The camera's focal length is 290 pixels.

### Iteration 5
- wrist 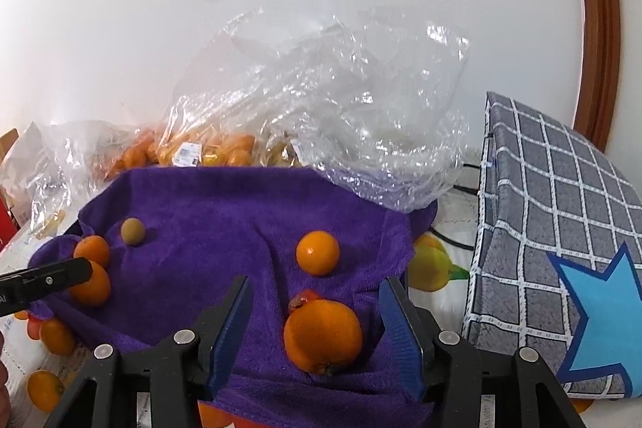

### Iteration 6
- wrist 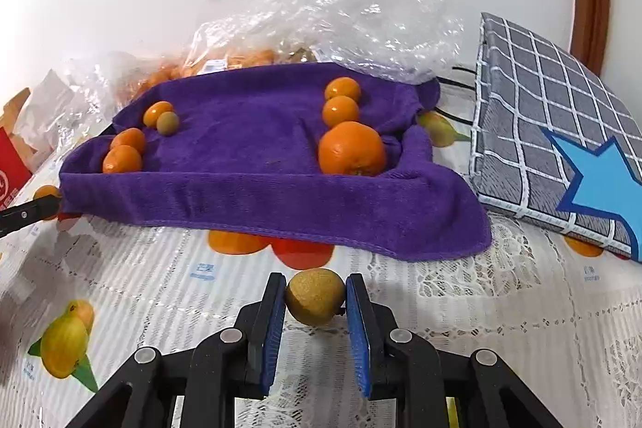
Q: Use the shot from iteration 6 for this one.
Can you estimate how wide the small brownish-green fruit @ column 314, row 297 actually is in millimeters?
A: 23 mm
